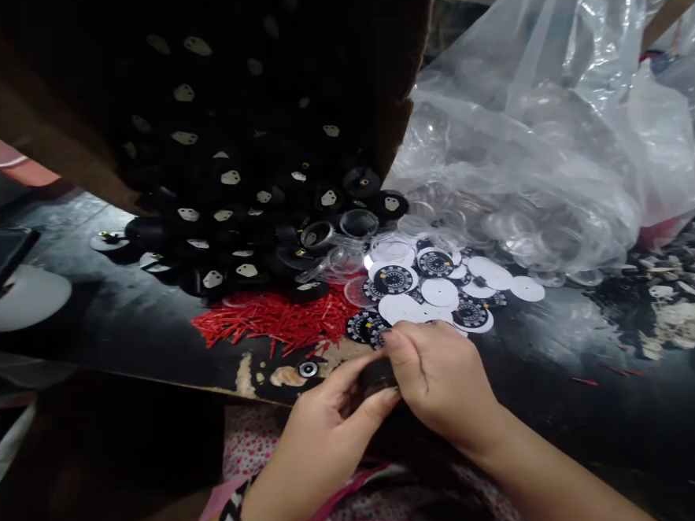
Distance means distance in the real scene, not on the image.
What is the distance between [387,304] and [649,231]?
370mm

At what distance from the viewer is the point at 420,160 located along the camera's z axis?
1.142 ft

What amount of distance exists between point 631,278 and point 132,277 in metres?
0.626

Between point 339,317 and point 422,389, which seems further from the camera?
point 339,317

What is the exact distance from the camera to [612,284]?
0.986 feet

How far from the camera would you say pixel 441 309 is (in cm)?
28.7

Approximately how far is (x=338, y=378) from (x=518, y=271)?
11.43 inches

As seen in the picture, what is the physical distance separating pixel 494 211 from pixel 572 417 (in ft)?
1.034

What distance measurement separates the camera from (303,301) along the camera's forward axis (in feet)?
0.924

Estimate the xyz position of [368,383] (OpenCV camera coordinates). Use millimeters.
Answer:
(18, 135, 205)

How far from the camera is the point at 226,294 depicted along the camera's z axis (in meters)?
0.292

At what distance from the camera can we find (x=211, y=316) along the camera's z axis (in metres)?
0.289

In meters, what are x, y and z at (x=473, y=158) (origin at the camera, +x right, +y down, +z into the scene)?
(0.193, -0.211, 0.370)

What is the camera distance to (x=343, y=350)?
0.273 meters

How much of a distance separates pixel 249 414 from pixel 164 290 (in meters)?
0.229

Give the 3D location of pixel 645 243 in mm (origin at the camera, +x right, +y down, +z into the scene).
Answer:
(405, -31, 311)

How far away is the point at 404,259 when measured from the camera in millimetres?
312

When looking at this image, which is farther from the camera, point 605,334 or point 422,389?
point 605,334

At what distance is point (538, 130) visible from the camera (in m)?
0.357

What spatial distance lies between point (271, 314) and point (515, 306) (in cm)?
28.7
